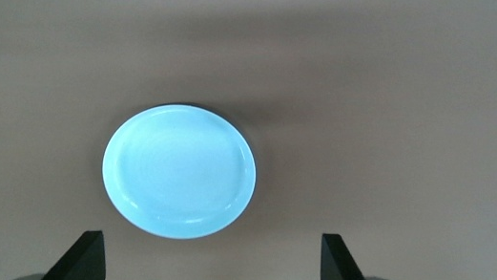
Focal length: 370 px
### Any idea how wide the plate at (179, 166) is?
Approximately 18.6 centimetres.

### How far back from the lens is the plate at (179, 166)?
Approximately 46.3 centimetres.

